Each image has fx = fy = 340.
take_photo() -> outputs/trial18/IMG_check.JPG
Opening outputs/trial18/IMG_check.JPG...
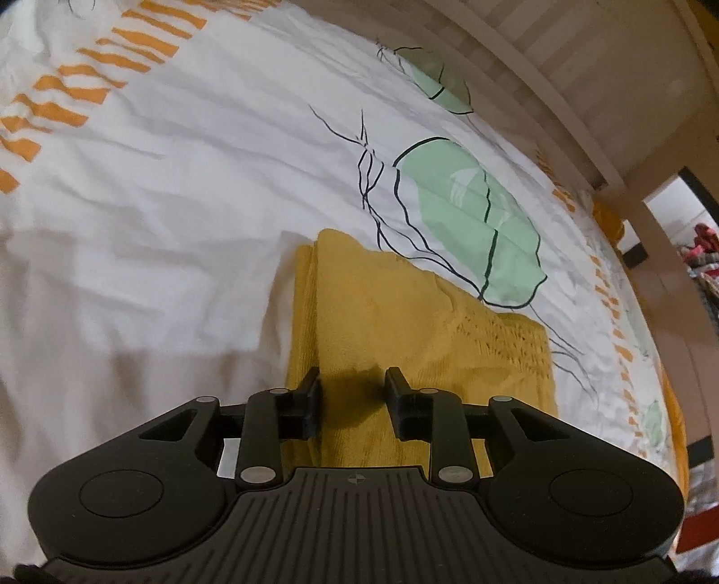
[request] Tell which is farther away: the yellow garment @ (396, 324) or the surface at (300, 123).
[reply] That's the surface at (300, 123).
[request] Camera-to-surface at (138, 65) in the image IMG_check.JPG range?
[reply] 192 millimetres or so.
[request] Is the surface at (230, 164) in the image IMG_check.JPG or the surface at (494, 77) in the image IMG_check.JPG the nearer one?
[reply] The surface at (230, 164) in the image IMG_check.JPG is closer.
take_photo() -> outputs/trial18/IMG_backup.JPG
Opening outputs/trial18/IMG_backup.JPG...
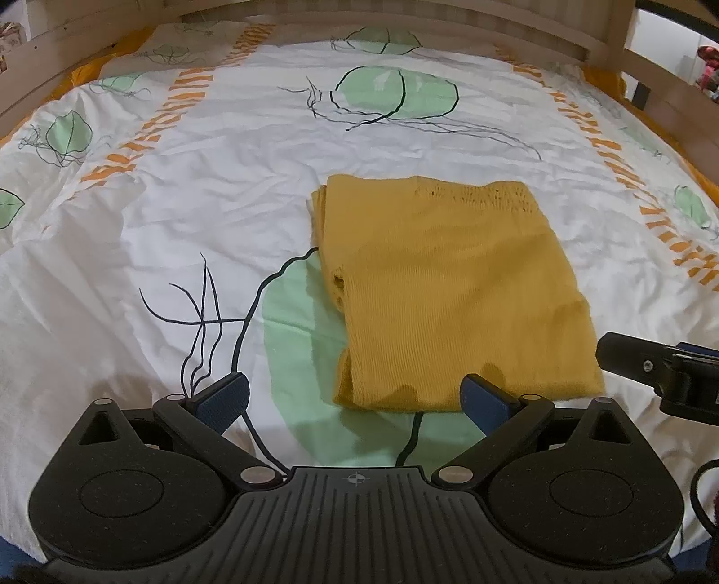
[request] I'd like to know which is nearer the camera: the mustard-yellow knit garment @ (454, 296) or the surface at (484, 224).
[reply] Closer: the mustard-yellow knit garment @ (454, 296)
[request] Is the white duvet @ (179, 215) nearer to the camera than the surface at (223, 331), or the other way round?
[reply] The closer one is the surface at (223, 331).
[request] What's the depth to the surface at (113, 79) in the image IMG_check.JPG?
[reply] I'd estimate 171 millimetres.
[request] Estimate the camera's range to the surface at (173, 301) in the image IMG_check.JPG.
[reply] 136 millimetres, roughly.
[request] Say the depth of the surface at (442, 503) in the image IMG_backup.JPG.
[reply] About 54 millimetres from the camera.
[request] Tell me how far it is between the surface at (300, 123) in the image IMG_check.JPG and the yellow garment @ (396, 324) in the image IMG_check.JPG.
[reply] Somewhere around 216 millimetres.
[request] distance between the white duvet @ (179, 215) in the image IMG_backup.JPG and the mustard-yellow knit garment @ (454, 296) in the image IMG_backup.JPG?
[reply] It comes to 279 millimetres.
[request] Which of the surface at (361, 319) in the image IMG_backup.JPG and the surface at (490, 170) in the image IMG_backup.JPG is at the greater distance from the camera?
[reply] The surface at (490, 170) in the image IMG_backup.JPG sits farther back.
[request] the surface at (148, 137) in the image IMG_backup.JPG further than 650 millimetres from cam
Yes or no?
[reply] No
